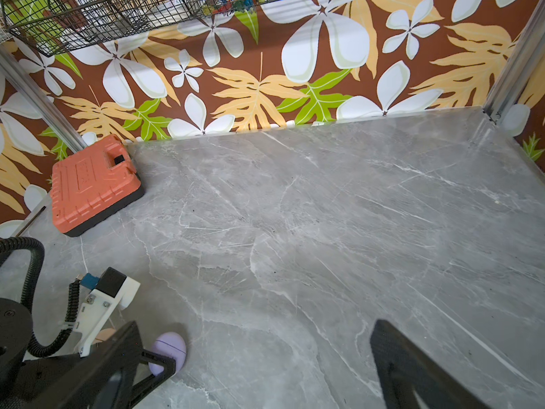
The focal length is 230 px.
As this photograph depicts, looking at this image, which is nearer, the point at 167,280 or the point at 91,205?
the point at 167,280

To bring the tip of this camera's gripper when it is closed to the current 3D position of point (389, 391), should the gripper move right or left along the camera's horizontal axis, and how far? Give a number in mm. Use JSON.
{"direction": "right", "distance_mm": 51}

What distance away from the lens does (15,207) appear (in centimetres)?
58.4

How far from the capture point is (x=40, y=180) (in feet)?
2.118

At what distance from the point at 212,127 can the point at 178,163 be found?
6.14 inches

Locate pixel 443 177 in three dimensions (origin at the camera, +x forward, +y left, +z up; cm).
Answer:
(44.9, -30.9, 4.6)

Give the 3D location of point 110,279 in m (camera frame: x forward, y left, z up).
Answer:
(0.273, 0.206, -0.089)

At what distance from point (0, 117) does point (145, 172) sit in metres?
0.417

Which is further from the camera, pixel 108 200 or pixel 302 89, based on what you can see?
pixel 302 89

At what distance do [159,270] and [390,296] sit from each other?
38.0cm

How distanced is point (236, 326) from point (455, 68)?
653mm

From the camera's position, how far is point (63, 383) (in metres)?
0.060

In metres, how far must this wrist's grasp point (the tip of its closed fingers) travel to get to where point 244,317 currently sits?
0.270

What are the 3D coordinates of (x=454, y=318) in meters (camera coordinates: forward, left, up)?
(0.310, -0.226, -0.134)

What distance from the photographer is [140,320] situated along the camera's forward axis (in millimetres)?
356

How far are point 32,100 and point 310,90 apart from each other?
31.82 inches

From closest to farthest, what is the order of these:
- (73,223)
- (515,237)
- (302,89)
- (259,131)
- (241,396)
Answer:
(241,396), (515,237), (73,223), (302,89), (259,131)

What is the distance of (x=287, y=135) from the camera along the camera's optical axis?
0.599m

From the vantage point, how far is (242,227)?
441 mm

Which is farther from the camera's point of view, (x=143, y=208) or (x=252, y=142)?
(x=252, y=142)

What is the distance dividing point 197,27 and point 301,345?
0.611m

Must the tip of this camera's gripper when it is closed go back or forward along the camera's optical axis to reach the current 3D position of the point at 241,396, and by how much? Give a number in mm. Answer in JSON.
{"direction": "forward", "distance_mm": 190}

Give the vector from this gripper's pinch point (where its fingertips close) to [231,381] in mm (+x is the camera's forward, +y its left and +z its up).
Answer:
(200, 46, -164)

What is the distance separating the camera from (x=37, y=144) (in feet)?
2.104

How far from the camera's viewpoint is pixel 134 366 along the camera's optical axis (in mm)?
84

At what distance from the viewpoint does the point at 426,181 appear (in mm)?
449

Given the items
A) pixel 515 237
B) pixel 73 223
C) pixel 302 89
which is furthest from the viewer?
pixel 302 89
